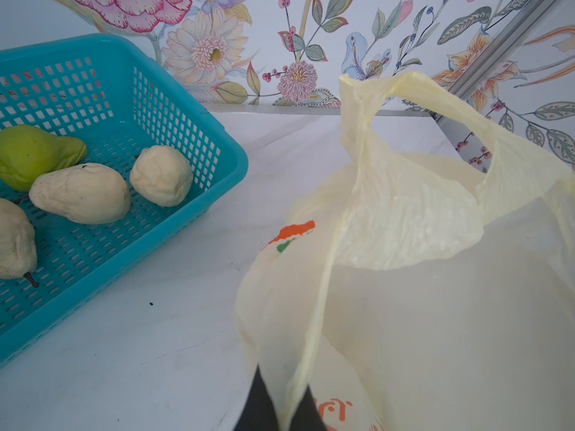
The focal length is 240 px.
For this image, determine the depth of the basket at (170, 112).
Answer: Roughly 30.6 centimeters from the viewpoint.
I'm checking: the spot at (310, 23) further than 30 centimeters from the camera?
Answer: yes
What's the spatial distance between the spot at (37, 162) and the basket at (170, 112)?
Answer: approx 14.8 centimeters
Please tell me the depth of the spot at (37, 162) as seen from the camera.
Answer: The depth is 24.9 centimeters.
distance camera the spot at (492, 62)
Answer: That's 59.6 centimeters.
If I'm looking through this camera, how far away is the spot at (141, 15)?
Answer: Approximately 33.2 centimeters.
